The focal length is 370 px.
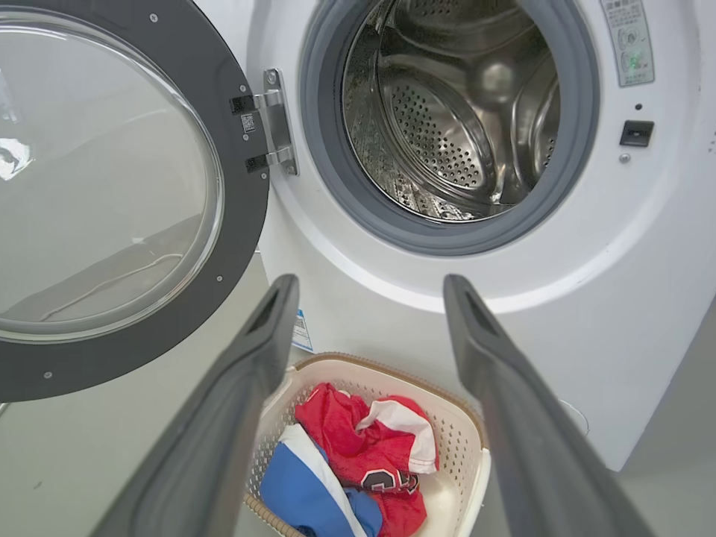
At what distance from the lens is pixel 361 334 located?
0.635 metres

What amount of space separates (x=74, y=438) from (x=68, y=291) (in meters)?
0.479

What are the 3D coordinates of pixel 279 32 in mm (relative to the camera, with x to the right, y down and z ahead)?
(-97, -291, 448)

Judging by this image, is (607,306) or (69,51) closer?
(69,51)

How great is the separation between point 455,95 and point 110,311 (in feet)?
2.264

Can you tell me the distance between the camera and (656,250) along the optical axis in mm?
336

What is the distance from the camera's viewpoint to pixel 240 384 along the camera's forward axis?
0.261ft

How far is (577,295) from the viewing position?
0.399 meters

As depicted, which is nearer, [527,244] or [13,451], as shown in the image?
[527,244]

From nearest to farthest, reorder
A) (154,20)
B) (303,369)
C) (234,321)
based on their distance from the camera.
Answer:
(154,20) → (303,369) → (234,321)

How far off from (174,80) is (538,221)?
0.421 meters

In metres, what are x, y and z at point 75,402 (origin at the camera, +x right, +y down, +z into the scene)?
(-0.583, 0.276, 0.757)

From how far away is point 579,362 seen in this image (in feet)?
1.455

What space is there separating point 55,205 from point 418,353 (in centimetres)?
49.0

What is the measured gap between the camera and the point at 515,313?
451 mm

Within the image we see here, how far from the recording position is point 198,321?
49.4cm

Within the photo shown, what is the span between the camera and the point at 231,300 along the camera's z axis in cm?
100.7

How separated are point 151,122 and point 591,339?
1.785ft

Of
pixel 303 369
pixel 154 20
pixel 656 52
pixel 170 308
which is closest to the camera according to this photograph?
pixel 656 52

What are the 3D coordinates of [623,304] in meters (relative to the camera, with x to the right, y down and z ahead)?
(0.279, 0.038, 0.378)

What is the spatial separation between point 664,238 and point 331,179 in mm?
390

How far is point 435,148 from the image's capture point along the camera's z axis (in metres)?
0.800

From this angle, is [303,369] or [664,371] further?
[303,369]
